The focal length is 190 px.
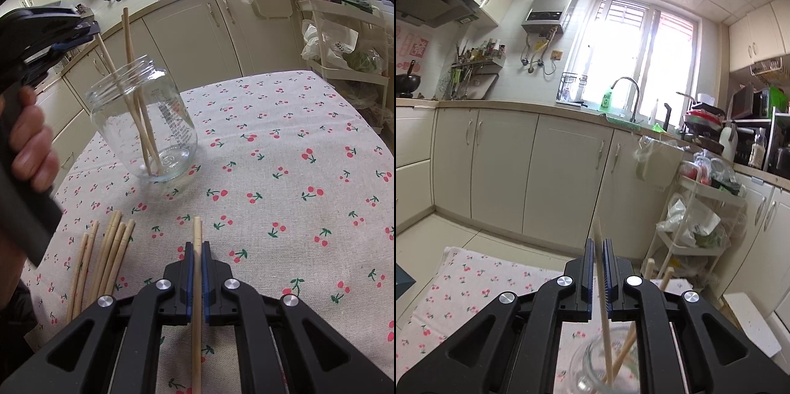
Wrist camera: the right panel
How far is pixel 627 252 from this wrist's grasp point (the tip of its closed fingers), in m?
0.956

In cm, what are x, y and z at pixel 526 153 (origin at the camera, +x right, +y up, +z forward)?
(-33.6, 22.0, 88.2)

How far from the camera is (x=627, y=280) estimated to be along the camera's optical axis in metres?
0.076

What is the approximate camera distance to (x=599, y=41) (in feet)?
4.026

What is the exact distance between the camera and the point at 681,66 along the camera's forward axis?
1.260 m

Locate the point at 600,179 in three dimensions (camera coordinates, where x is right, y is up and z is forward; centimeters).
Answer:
(3.5, 8.5, 91.4)

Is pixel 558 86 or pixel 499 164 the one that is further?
pixel 558 86

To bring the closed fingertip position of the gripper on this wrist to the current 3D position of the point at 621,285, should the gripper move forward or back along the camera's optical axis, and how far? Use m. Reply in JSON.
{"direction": "back", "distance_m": 0.056}

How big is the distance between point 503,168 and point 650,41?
1636mm

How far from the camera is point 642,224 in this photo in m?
0.958

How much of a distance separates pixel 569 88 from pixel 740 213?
4.783 feet

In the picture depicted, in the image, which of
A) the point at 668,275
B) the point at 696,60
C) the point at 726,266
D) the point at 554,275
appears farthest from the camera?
the point at 696,60

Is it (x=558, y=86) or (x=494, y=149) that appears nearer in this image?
(x=494, y=149)

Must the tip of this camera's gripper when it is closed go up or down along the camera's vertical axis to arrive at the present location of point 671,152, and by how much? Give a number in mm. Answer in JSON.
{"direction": "up", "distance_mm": 229}

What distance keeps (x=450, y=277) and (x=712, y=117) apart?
1.463 m

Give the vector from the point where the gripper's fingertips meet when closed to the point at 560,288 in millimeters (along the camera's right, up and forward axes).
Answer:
(-15, -3, -60)

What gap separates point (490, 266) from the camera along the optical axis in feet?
0.954

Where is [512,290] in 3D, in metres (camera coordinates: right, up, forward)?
(-0.133, -0.153, 0.262)

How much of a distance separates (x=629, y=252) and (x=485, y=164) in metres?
0.944

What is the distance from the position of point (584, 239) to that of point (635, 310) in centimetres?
98.5

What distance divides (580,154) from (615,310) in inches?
33.77

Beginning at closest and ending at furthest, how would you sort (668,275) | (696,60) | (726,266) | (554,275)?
(668,275)
(554,275)
(726,266)
(696,60)

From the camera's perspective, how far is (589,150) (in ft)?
2.870

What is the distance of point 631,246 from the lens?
1.006 meters

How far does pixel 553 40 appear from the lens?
43.87 inches

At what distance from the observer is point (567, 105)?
1.310 m

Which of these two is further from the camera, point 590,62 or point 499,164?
point 590,62
